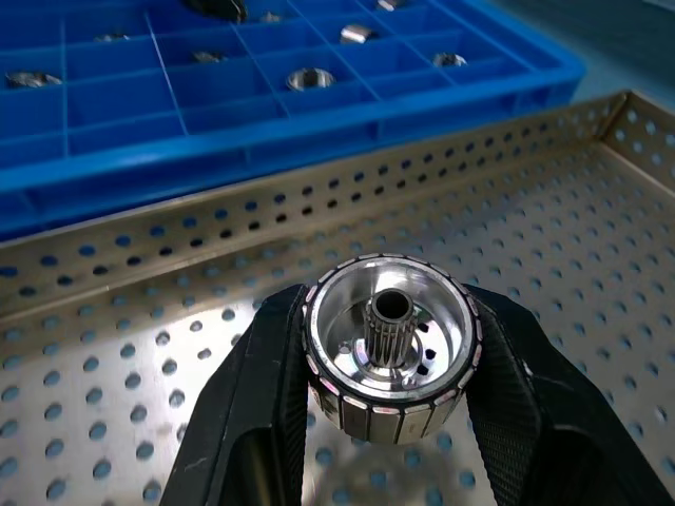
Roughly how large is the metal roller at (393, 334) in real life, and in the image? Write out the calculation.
True size ≈ 3.8 cm
Edges: (393, 255), (393, 443)
Size in the image = 443 - 255 = 188 px
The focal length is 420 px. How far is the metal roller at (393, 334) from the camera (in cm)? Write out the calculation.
Distance = focal length × true size / size in the image = 420 × 3.8 / 188 = 8.5 cm
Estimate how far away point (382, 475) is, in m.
0.156
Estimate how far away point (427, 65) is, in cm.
29.5
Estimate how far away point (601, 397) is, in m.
0.061
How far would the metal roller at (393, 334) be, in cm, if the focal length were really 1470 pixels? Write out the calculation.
Distance = focal length × true size / size in the image = 1470 × 3.8 / 188 = 29.7 cm
